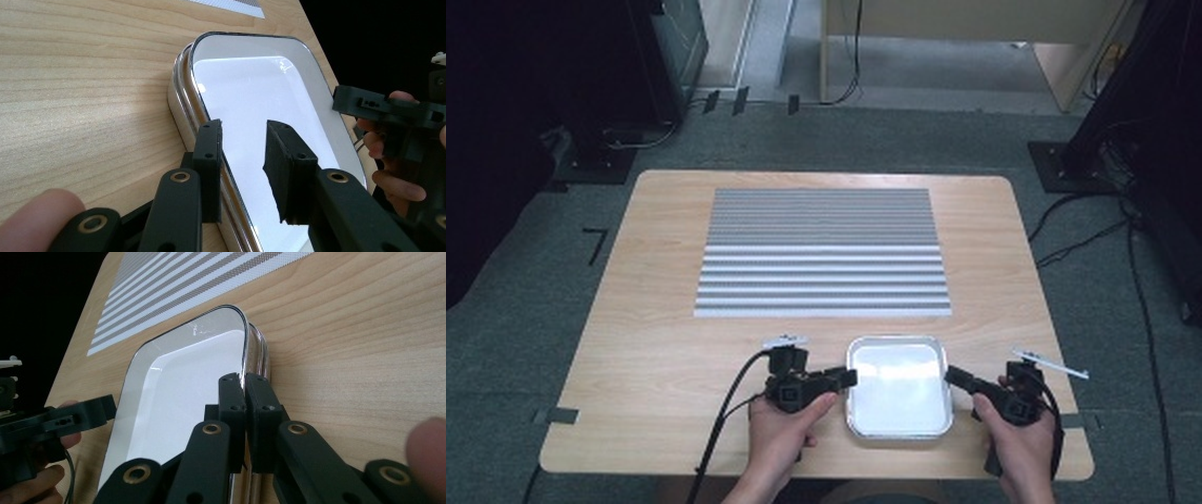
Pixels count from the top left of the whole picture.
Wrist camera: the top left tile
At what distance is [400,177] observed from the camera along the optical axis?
0.24 m

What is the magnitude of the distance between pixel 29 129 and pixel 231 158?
0.10 meters

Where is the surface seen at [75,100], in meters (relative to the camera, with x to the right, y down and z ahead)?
(-0.066, -0.011, 0.104)

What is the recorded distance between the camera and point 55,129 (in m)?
0.10

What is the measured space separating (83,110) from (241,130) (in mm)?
99

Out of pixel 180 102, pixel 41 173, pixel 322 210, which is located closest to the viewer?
pixel 322 210

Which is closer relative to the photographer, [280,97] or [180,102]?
[180,102]

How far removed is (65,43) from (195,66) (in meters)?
0.07

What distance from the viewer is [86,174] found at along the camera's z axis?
98 mm

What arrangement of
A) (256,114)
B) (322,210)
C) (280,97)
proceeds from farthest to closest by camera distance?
1. (280,97)
2. (256,114)
3. (322,210)

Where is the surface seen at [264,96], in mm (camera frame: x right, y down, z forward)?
(35, -25, 201)

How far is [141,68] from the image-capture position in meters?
0.14

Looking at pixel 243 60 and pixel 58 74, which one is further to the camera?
pixel 243 60

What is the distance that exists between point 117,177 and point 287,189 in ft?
0.25

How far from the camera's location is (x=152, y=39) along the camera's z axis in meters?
0.15

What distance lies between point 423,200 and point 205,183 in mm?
240

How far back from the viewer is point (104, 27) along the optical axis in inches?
4.98

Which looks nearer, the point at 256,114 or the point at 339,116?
the point at 256,114

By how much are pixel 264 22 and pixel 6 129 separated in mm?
259

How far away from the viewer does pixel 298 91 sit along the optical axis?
0.23 metres

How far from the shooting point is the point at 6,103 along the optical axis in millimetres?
87

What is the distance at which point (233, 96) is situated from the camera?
0.17 meters

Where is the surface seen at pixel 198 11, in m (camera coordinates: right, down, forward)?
(-0.020, -0.093, 0.190)
